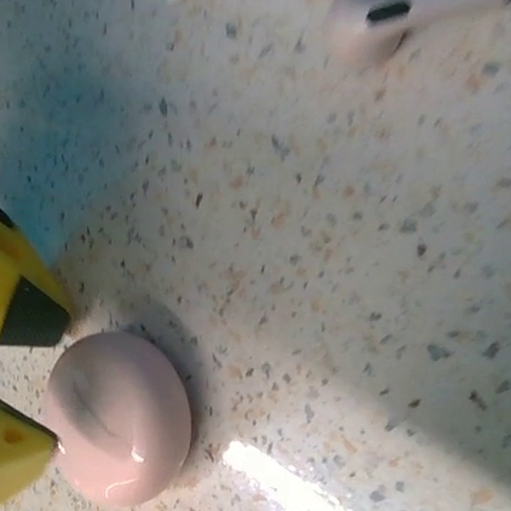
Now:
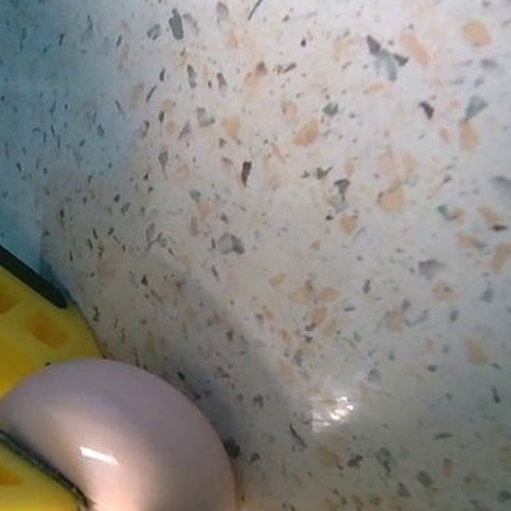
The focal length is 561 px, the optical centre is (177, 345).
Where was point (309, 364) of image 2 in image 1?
[226, 314]
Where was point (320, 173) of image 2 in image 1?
[241, 205]
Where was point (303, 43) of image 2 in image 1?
[237, 133]
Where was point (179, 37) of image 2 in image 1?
[163, 115]
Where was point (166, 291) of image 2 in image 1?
[138, 271]
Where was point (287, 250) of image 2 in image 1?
[219, 247]
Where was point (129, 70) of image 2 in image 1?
[127, 128]
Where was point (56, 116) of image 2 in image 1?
[67, 148]
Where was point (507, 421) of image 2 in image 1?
[325, 339]
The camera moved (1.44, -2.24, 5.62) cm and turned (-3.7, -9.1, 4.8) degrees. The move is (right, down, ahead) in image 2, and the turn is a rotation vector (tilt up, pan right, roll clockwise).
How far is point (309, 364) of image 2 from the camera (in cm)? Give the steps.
Same point in image 1: (226, 314)
Lens distortion: small
Without the rotation = (226, 314) rotated by (3.7, 9.1, -4.8) degrees = (314, 268)
Parallax in y = 268 − 364 = -96 px
Pixels from centre = 268 − 345 = -77 px
Depth = (focal length × move down − pixels from centre × move ahead) / parallax = (561 × (-2.24) − (-77) × 5.62) / (-96) = (-1256.64 − (-432.74)) / (-96) = -823.9 / (-96) = 8.6 cm
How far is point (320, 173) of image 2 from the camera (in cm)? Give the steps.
Same point in image 1: (241, 205)
Lens distortion: small
Without the rotation = (241, 205) rotated by (3.7, 9.1, -4.8) degrees = (321, 152)
Parallax in y = 152 − 173 = -21 px
Pixels from centre = 152 − 345 = -193 px
Depth = (focal length × move down − pixels from centre × move ahead) / parallax = (561 × (-2.24) − (-193) × 5.62) / (-21) = (-1256.64 − (-1084.66)) / (-21) = -171.98 / (-21) = 8.2 cm
